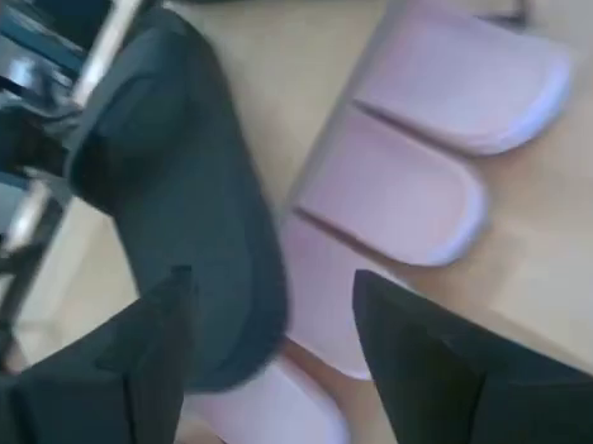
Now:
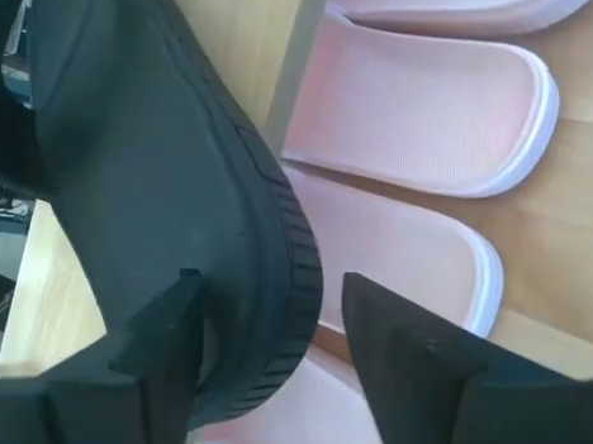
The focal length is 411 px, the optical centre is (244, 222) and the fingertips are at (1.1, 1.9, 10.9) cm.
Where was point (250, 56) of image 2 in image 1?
[282, 147]
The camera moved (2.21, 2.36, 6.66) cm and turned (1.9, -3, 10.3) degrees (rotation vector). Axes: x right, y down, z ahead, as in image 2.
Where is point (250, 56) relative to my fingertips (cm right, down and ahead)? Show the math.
In image 1: (282, 147)
Lens distortion: small
With the camera's turn undone = (282, 147) rotated by (-1.9, 3, -10.3) degrees = (291, 153)
Shift in y = 153 - 56 = 97 px
Pixels from centre = 153 - 222 = -69 px
Depth = (focal length * move down - pixels from centre * move ahead) / shift = (411 * 2.36 - (-69) * 6.66) / 97 = (969.96 - (-459.54)) / 97 = 1429.5 / 97 = 14.7 cm
Right of the camera = (x - centre x) * depth / focal length = (250 - 244) * 14.7 / 411 = 0.2 cm
Down from the camera = (y - centre y) * depth / focal length = (56 - 222) * 14.7 / 411 = -5.9 cm
From the fingertips = (right, down, depth) - fingertips = (0.2, -5.9, 14.7) - (1.1, 1.9, 10.9) = (-0.9, -7.8, 3.8) cm
Is that point where the fingertips would close? no
